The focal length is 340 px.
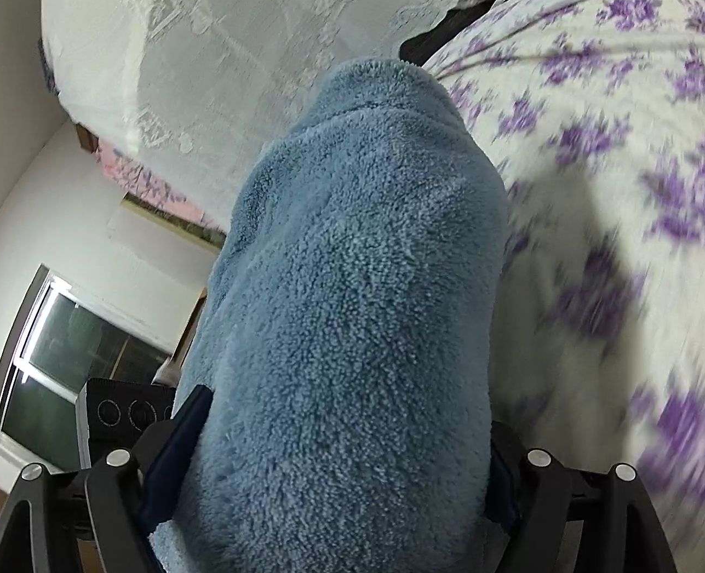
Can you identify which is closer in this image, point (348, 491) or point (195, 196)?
point (348, 491)

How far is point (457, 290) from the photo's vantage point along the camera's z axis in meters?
0.084

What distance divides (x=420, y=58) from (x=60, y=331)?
2.098 m

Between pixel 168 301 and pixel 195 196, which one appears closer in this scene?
pixel 195 196

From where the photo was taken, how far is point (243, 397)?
3.02 inches

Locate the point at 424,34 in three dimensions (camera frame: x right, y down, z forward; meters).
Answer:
(0.128, -0.425, 0.446)

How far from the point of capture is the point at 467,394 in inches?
3.00

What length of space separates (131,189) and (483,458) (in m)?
1.970

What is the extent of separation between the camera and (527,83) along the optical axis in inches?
8.35

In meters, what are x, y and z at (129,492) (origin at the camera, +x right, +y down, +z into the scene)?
(-0.052, 0.049, 0.056)

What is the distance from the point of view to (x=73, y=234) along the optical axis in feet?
4.566

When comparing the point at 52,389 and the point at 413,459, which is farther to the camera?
the point at 52,389

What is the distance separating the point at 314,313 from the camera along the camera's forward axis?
0.081 metres

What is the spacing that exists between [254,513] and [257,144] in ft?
2.923

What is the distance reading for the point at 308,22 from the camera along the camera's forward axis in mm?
480

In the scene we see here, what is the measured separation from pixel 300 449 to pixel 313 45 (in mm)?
682

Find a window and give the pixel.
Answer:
(76,355)

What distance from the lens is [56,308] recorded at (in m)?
1.382
